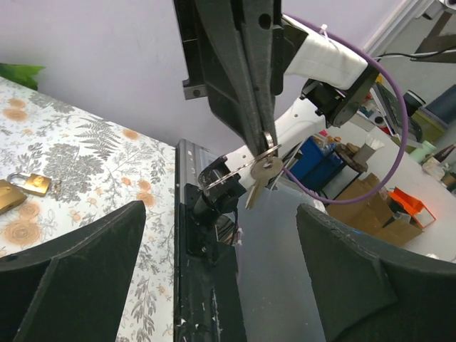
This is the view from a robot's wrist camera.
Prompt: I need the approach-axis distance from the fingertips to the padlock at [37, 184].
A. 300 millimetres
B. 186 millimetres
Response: B

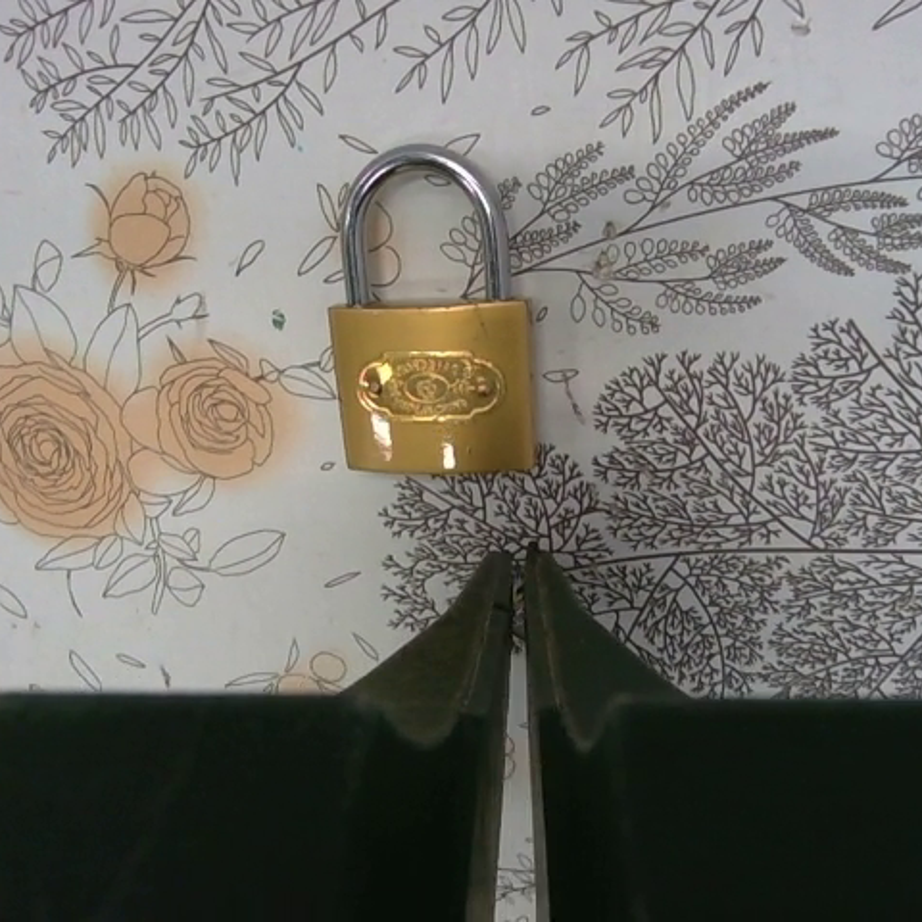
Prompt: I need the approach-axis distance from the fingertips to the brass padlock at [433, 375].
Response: 18 millimetres.

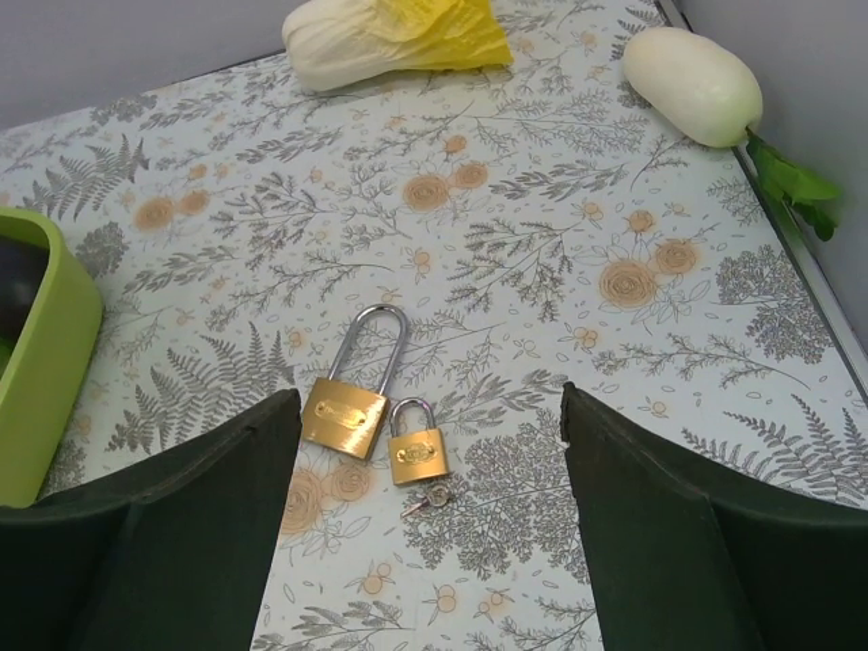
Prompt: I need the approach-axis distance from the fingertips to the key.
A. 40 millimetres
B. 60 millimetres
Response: B

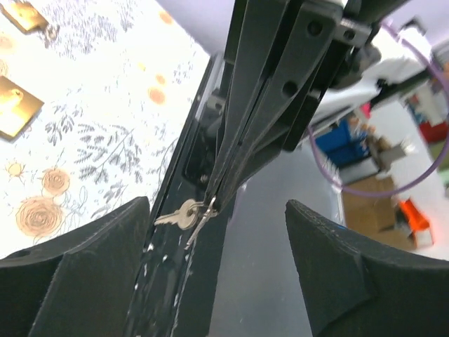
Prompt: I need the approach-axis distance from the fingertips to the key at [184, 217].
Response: 8 millimetres.

